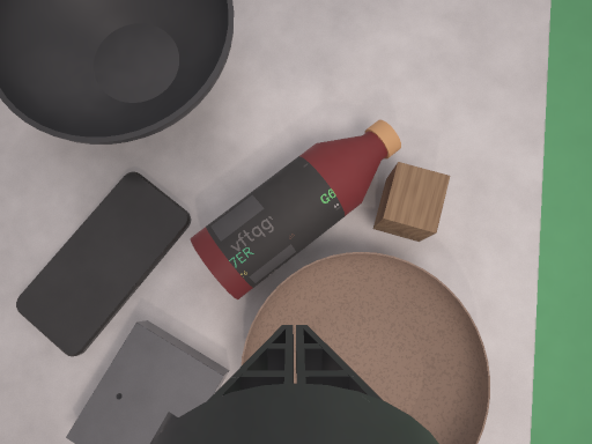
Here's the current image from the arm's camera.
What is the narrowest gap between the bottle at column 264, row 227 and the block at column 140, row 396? 0.055 meters
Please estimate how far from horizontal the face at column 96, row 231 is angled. 0 degrees
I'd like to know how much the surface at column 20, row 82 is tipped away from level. 54 degrees
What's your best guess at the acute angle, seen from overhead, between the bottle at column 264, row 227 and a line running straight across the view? 38 degrees
